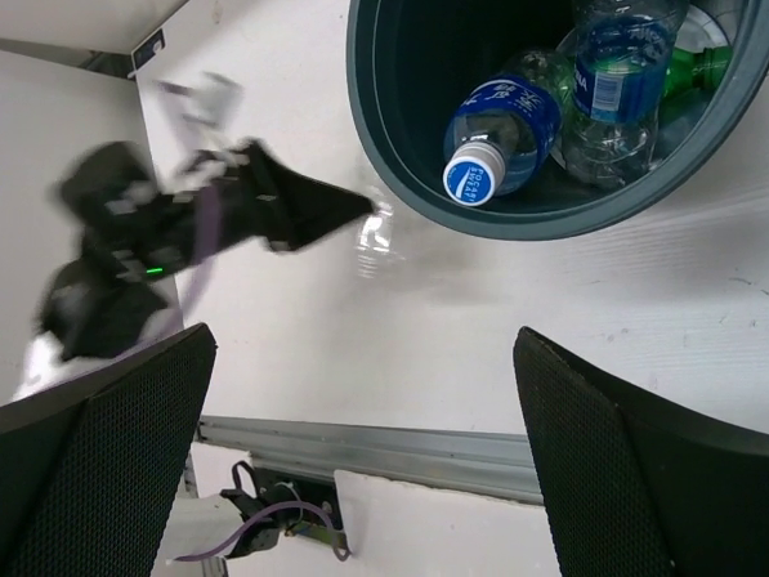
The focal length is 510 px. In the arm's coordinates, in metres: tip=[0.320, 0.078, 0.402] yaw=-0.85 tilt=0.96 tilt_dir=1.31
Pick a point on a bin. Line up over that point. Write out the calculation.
Bin: pixel (397, 152)
Going straight down, the gripper lands at: (646, 250)
Gap right in the picture ≈ -0.101 m
Gap up in the picture ≈ 0.070 m
Picture right, in the arm's axes = (cos(yaw), sin(yaw)) = (cos(-0.85), sin(-0.85)) = (0.660, -0.751)
Picture up, in the arm's axes = (-sin(yaw), cos(yaw)) = (0.751, 0.660)
Move = gap right × picture right + gap up × picture up = -0.101 × (0.660, -0.751) + 0.070 × (0.751, 0.660) = (-0.014, 0.122) m
Goal = tip + move = (0.320, 0.078) + (-0.014, 0.122) = (0.306, 0.200) m
Length of the move = √((-0.014)² + 0.122²) = 0.123 m
Already lined up (within 0.02 m)? 0.123 ≥ 0.02, so no
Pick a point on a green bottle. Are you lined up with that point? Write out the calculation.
Green bottle: pixel (687, 72)
Going straight down, the gripper lands at: (646, 250)
Gap right in the picture ≈ 0.025 m
Gap up in the picture ≈ 0.144 m
Picture right, in the arm's axes = (cos(yaw), sin(yaw)) = (cos(-0.85), sin(-0.85)) = (0.660, -0.751)
Picture up, in the arm's axes = (-sin(yaw), cos(yaw)) = (0.751, 0.660)
Move = gap right × picture right + gap up × picture up = 0.025 × (0.660, -0.751) + 0.144 × (0.751, 0.660) = (0.125, 0.076) m
Goal = tip + move = (0.320, 0.078) + (0.125, 0.076) = (0.445, 0.154) m
Length of the move = √(0.125² + 0.076²) = 0.146 m
Lined up (within 0.02 m)? 0.146 ≥ 0.02, so no
